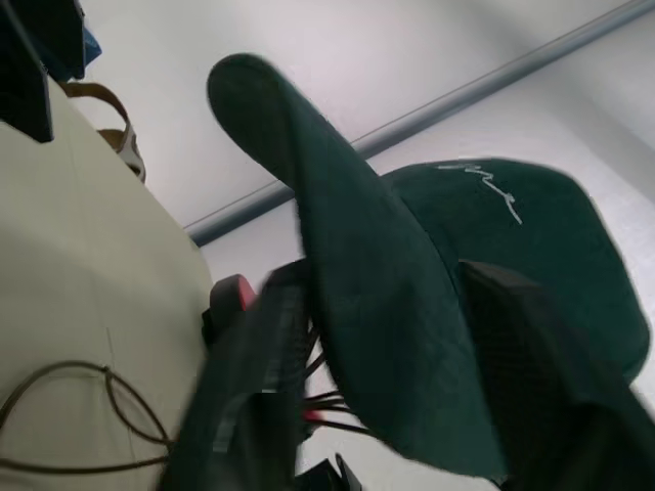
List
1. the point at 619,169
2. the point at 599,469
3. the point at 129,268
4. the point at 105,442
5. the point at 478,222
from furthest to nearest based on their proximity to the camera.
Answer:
the point at 619,169 > the point at 129,268 > the point at 105,442 > the point at 478,222 > the point at 599,469

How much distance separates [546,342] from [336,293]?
0.138 feet

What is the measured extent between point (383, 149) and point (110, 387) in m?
0.869

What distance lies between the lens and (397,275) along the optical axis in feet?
0.344

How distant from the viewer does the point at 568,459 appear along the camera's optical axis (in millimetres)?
66

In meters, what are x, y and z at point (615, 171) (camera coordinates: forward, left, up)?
(0.908, -0.667, 0.168)

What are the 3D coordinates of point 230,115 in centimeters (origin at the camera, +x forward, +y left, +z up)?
(11.5, 2.6, 3.7)

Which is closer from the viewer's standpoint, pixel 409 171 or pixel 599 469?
pixel 599 469

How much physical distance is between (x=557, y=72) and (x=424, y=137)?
40.6cm

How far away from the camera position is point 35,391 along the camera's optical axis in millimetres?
227

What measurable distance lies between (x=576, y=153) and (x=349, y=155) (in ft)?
3.440

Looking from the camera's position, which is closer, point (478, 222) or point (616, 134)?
point (478, 222)

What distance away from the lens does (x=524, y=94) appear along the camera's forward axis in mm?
1045

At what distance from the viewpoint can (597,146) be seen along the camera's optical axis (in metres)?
0.942

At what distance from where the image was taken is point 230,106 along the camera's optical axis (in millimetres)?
113

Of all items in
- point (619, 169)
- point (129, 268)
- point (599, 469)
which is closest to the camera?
point (599, 469)

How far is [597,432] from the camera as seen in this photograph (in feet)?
0.199

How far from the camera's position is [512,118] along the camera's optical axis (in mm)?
1019

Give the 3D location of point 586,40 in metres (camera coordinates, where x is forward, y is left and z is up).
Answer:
(1.078, -0.715, 0.553)

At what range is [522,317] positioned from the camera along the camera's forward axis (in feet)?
0.240

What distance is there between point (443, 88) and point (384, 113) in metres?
0.178

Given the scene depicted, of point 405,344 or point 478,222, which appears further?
point 478,222

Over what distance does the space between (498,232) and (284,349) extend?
0.120 m
